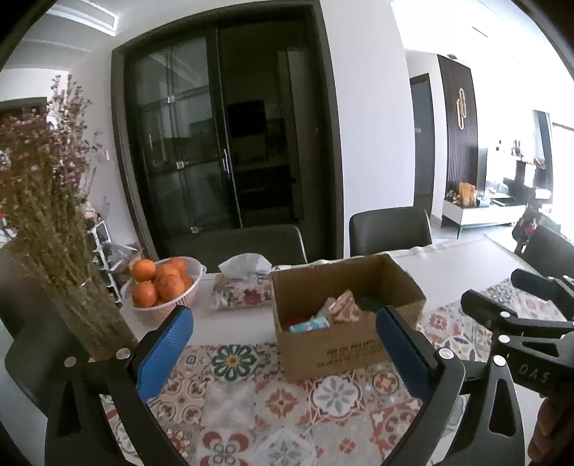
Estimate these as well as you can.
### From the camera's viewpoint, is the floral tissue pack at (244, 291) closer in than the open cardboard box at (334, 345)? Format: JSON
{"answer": false}

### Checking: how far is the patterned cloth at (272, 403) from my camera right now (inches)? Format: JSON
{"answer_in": 11.7}

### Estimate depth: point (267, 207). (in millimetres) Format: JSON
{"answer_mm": 1732}

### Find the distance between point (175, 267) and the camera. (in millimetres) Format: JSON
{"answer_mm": 554}

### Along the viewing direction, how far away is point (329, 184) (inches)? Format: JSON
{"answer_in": 63.7}

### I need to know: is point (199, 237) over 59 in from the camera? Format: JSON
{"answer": false}

